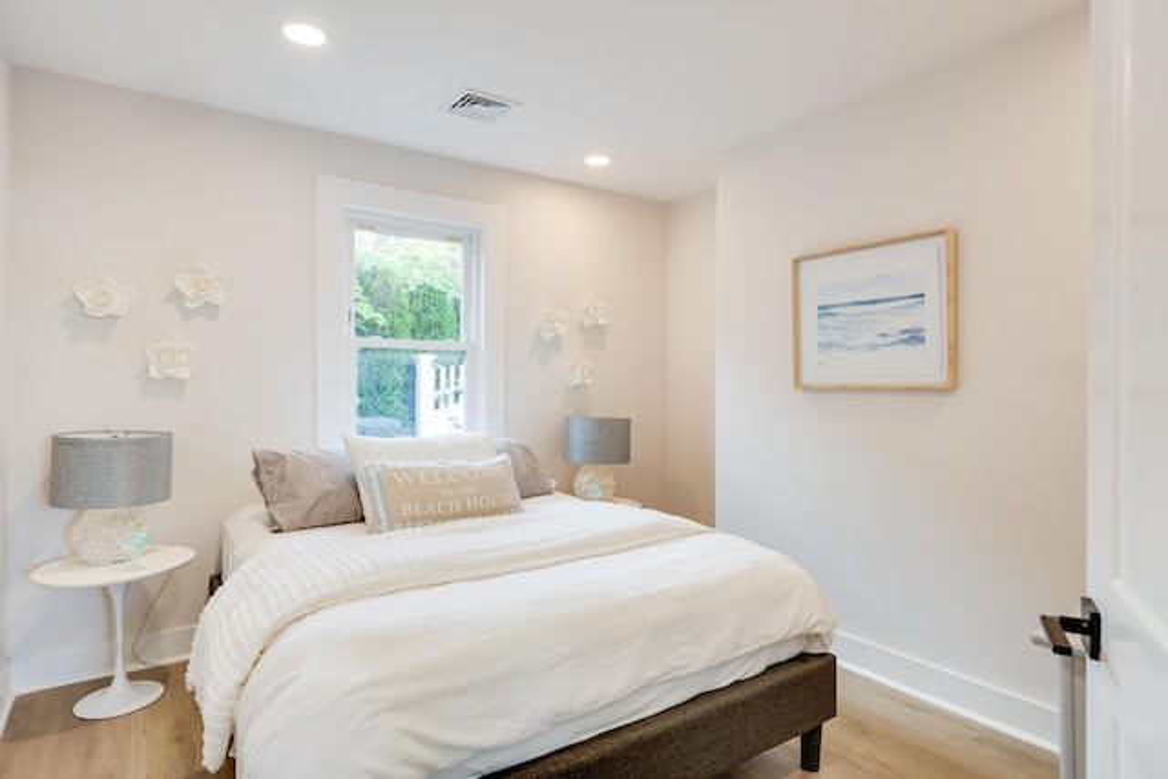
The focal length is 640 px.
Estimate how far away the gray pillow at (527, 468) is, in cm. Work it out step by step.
Edges: (508, 438), (538, 496)
Actual size ≈ 32.7 cm
Apparent size = √((538 - 508)² + (496 - 438)²) = 65 px
Distance from the camera = focal length · actual size / apparent size = 640 · 32.7 / 65 = 322.0 cm
